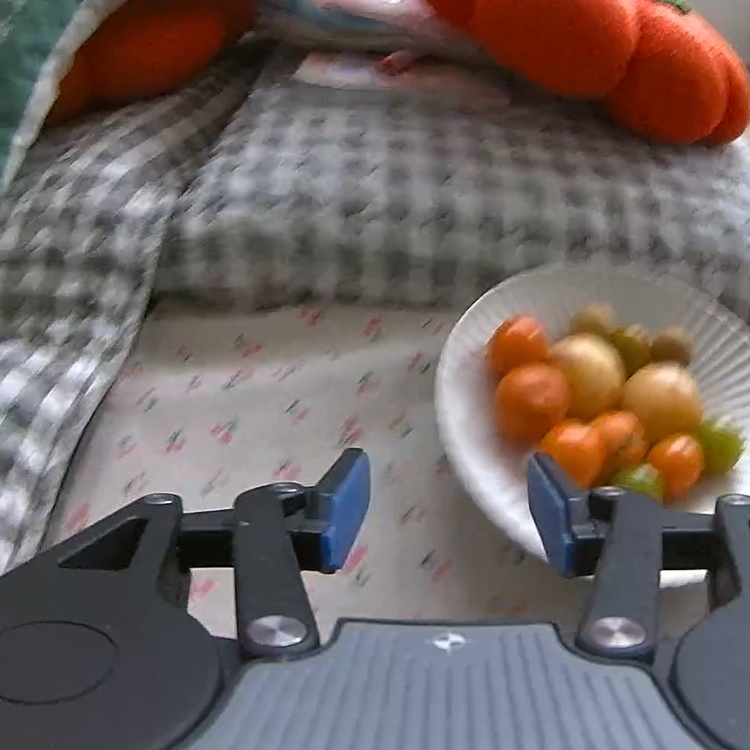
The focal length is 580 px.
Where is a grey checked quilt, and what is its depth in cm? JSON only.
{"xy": [347, 195], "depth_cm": 35.8}
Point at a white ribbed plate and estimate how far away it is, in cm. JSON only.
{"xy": [741, 387], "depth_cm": 32.0}
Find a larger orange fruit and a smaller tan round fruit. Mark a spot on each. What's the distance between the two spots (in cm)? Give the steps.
Larger orange fruit: pixel (532, 397), depth ~ 27.8 cm
Smaller tan round fruit: pixel (591, 366), depth ~ 30.2 cm
Difference across the image ~ 3.9 cm
Depth difference = 30.2 - 27.8 = 2.4 cm
Straight-line distance = sqrt(difference across the image**2 + depth difference**2) = sqrt(3.9**2 + 2.4**2) = 4.6 cm
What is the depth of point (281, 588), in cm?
6.9
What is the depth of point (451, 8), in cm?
42.2
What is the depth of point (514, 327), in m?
0.31
